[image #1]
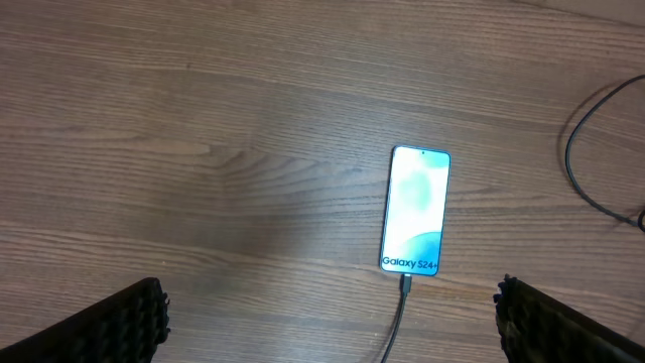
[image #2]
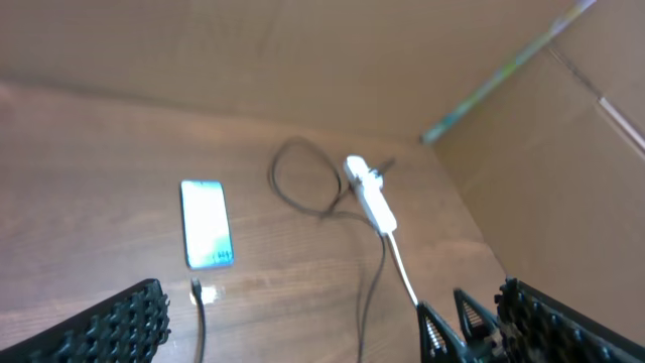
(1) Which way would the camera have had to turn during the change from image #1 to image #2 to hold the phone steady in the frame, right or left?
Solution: Left
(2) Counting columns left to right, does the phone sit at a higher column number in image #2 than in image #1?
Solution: No
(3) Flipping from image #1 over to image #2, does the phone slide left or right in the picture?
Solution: Left
